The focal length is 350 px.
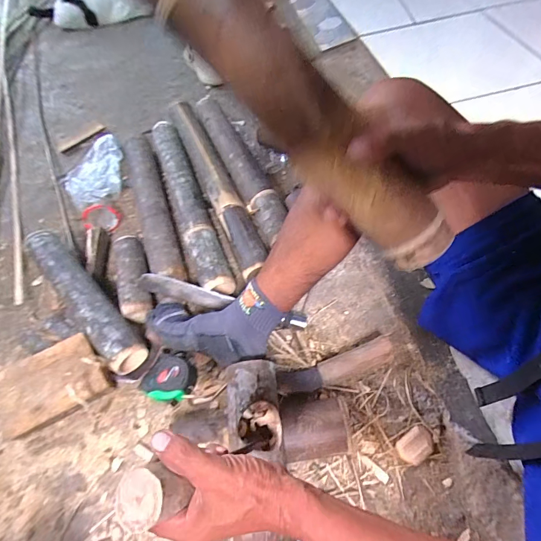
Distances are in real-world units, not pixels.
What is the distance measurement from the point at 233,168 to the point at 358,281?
1.314 feet

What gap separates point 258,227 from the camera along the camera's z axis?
0.792 meters

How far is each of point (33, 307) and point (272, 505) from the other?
67.4 cm

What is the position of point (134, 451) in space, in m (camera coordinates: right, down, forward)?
(-0.220, 0.294, 0.561)

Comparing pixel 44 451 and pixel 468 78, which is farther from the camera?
pixel 468 78

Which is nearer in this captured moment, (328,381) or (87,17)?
(328,381)

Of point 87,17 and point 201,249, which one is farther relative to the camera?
point 87,17

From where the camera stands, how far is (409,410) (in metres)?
0.559

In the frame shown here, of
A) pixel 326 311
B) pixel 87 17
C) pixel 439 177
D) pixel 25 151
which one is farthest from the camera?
pixel 87 17

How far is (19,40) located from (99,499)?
5.395 ft

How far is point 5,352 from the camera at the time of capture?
0.672m

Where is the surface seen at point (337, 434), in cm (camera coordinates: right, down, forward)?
(9.8, 24.0, 50.7)

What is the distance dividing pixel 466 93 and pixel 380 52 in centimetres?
35.5

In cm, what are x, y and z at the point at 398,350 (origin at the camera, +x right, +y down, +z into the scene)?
(22.6, 14.1, 61.0)

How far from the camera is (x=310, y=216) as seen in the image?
0.492 metres

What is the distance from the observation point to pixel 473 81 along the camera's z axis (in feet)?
3.863

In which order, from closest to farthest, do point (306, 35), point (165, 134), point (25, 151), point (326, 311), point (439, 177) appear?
point (439, 177), point (326, 311), point (165, 134), point (25, 151), point (306, 35)

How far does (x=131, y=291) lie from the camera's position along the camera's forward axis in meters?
0.648

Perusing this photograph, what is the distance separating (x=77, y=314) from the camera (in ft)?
1.998

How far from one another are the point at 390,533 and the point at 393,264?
0.226m

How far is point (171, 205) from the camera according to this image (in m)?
0.866

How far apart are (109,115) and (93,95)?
136 mm

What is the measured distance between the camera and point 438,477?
52.9 cm
